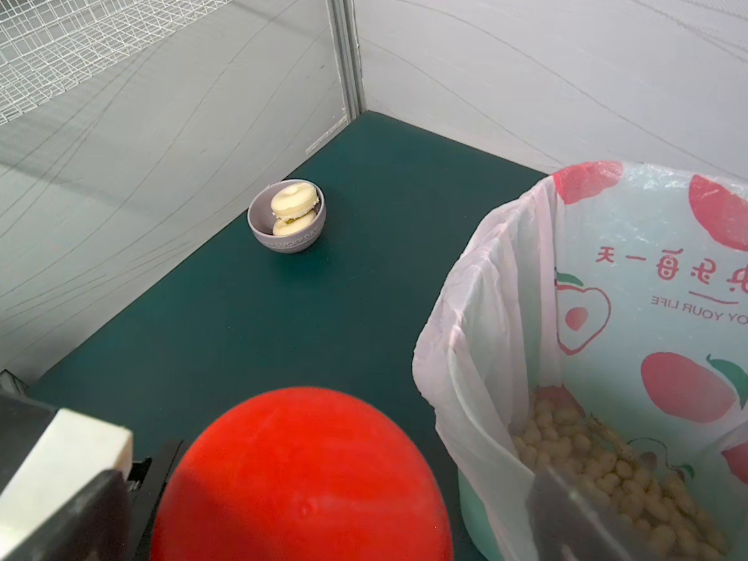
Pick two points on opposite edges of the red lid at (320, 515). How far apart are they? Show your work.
Real size ≈ 6.2 cm
Edge pixels: (157, 515), (446, 515)
Apparent size = 446 − 157 = 289 px
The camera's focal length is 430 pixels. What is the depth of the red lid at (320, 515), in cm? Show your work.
Distance from the camera = focal length × real size / apparent size = 430 × 6.2 / 289 = 9.2 cm
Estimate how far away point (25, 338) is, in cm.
63.2
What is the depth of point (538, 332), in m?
0.335
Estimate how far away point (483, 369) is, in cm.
26.0
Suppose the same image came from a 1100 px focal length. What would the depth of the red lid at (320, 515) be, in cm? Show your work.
Distance from the camera = focal length × real size / apparent size = 1100 × 6.2 / 289 = 23.6 cm
